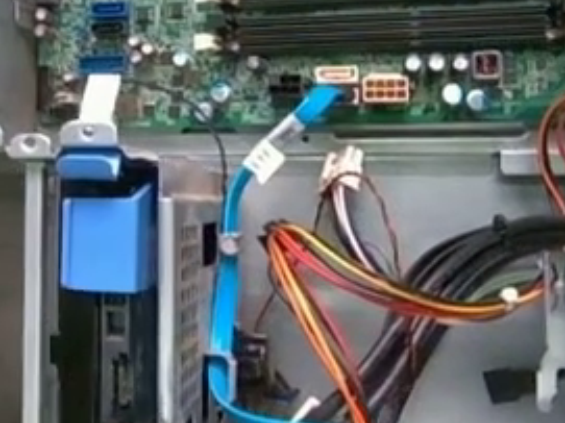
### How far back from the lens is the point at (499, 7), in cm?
Its depth is about 35.0 cm.

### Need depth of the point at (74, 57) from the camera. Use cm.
The camera is 37.5 cm from the point at (74, 57).

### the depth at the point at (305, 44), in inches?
Depth: 14.1 in.

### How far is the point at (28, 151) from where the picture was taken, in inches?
Approximately 9.1 in.

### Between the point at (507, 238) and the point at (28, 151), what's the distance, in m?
The distance is about 0.179 m.

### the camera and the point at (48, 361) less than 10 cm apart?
no

